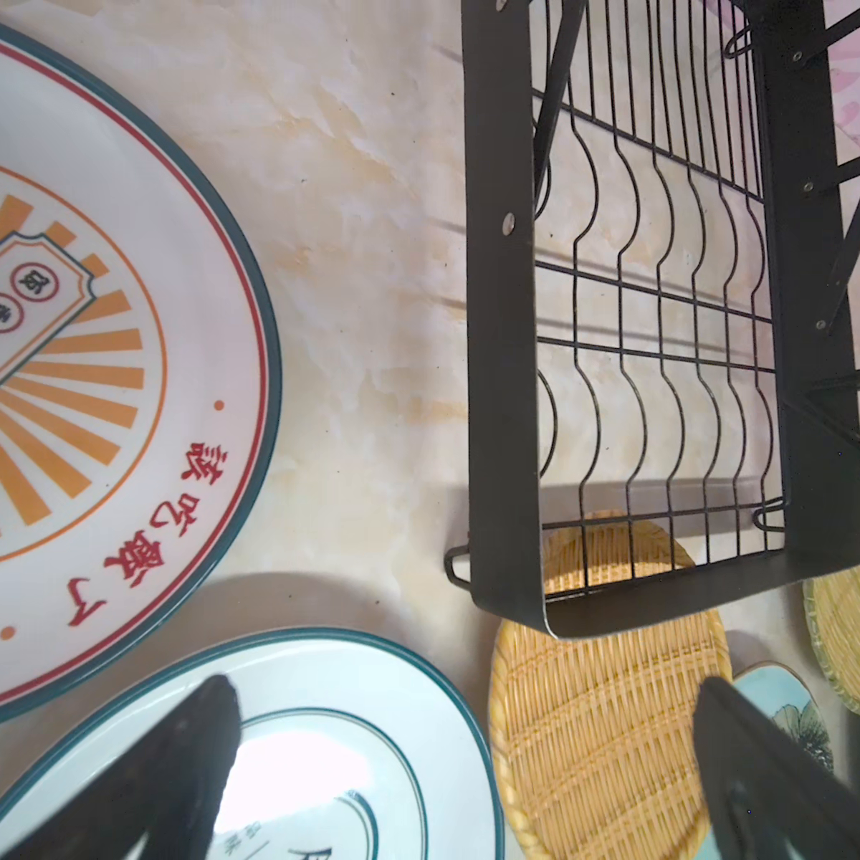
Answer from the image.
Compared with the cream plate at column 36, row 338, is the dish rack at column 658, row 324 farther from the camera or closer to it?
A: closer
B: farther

B: farther

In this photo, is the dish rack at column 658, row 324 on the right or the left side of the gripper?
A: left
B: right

B: right

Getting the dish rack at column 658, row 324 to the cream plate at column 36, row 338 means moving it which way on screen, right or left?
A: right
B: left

B: left

